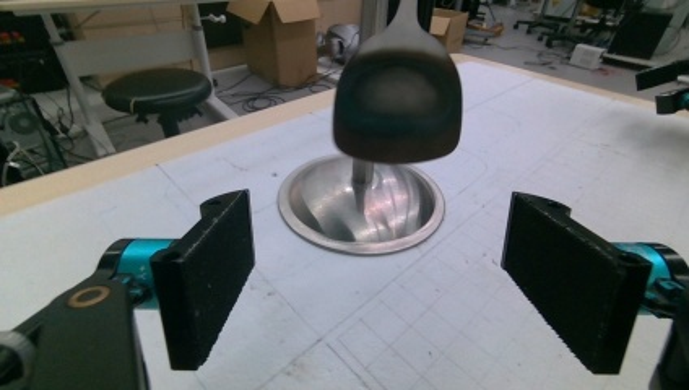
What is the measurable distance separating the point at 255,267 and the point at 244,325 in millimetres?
46

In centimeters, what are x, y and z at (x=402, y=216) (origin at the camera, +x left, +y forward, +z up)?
(-4.8, 29.4, -1.8)

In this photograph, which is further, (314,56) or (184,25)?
(314,56)

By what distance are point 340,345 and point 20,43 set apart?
8.889 ft

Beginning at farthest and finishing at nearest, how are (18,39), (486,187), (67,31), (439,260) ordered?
(18,39)
(67,31)
(486,187)
(439,260)

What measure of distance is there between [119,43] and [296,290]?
74.51 inches

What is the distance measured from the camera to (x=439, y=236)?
28.3 centimetres

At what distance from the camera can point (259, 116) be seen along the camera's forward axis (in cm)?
46.0

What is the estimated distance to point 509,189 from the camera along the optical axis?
339 millimetres

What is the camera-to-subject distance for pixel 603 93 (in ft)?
1.91

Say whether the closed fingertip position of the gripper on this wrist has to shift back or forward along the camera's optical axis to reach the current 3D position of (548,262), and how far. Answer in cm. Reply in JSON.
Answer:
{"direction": "back", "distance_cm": 2.9}

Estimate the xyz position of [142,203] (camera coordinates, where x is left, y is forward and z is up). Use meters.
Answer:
(0.175, 0.304, -0.008)

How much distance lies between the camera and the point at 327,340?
0.21m

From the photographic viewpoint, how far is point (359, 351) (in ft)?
0.66

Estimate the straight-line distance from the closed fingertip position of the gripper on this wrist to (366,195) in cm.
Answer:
19.5

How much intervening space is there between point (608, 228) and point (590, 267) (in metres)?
0.29

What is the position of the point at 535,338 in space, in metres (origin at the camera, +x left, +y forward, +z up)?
(-0.115, 0.212, -0.087)

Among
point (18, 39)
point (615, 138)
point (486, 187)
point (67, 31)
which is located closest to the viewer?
point (486, 187)

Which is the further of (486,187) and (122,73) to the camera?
(122,73)

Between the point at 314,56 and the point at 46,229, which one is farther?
the point at 314,56

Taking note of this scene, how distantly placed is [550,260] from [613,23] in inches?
177.47

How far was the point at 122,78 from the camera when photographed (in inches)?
44.46

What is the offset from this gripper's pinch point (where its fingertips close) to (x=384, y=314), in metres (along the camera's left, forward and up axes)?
(-0.016, 0.110, -0.068)

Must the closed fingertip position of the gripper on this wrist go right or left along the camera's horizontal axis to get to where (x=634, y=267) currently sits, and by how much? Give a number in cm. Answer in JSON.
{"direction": "right", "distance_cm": 4.3}

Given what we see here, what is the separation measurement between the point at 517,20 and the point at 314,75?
10.398ft

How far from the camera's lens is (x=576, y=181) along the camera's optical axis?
1.167 ft

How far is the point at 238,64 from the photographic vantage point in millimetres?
2644
